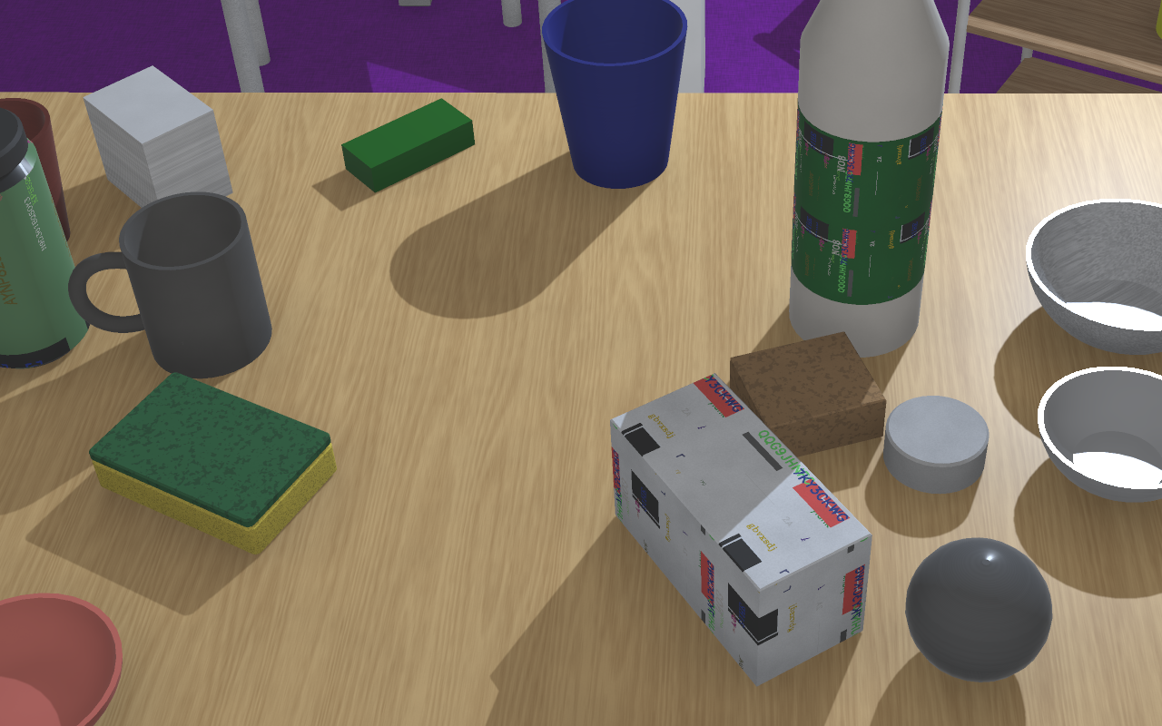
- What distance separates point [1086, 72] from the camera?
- It's 91.5 inches away.
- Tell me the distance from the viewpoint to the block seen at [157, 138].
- Close to 41.2 inches.
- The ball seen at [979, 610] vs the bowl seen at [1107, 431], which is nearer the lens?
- That would be the ball.
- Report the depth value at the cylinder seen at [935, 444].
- About 34.4 inches from the camera.
